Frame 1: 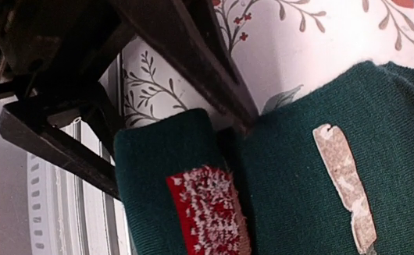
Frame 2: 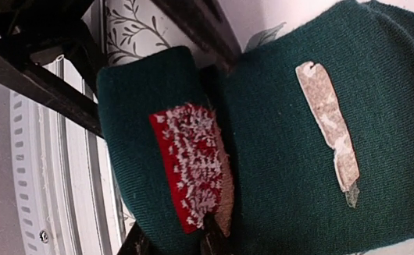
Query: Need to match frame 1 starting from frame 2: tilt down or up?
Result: up
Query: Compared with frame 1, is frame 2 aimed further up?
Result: no
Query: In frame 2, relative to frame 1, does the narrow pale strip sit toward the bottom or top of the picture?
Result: top
